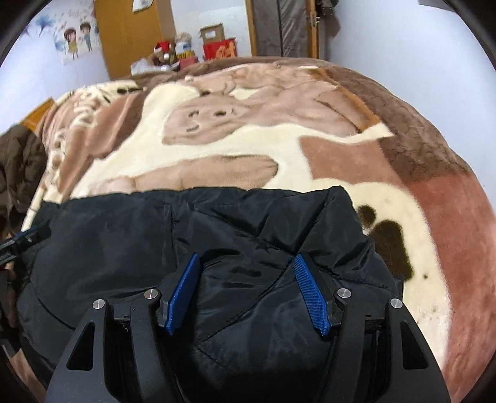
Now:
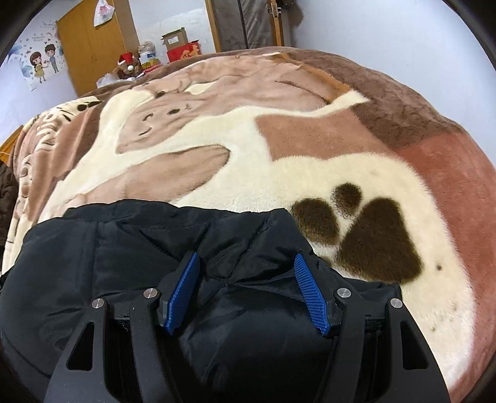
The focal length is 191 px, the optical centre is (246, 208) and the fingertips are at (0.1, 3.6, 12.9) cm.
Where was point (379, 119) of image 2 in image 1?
[399, 154]
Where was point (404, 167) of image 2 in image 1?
[410, 199]
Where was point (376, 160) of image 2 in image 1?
[390, 190]
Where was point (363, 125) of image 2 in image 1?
[386, 157]
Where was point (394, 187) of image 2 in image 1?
[401, 213]
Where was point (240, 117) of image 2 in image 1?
[285, 134]
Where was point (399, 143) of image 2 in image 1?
[411, 179]
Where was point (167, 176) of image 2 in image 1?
[223, 177]
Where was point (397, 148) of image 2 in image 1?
[409, 182]
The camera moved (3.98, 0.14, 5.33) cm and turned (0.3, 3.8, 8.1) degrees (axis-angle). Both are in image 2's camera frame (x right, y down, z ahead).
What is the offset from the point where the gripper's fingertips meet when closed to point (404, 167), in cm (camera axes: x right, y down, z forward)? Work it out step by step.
Same point in image 1: (410, 199)
Lens distortion: too large to triangulate
Estimated depth ~ 14.2 cm
Right of the camera ~ 16.0 cm
Down from the camera ~ -4.2 cm
Offset = (right, down, depth) - fingertips = (16.0, -4.2, 14.2) - (0.1, 3.6, 12.9) = (15.9, -7.8, 1.3) cm
Between the fingers? no
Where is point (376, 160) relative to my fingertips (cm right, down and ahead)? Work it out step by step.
Same point in image 1: (390, 190)
Lens distortion: large, but it has little effect on this depth
Without the rotation = (390, 190) rotated by (-0.3, -3.8, -8.1) degrees = (367, 173)
Parallax in y = 173 - 160 = 13 px
Pixels from centre = 173 - 208 = -35 px
Depth = (focal length * move down - pixels from centre * move ahead) / parallax = (191 * 0.14 - (-35) * 5.33) / 13 = (26.74 - (-186.55)) / 13 = 213.29 / 13 = 16.4 cm
Right of the camera ~ 13.7 cm
Down from the camera ~ -5.1 cm
Offset = (right, down, depth) - fingertips = (13.7, -5.1, 16.4) - (0.1, 3.6, 12.9) = (13.6, -8.7, 3.5) cm
Between the fingers? no
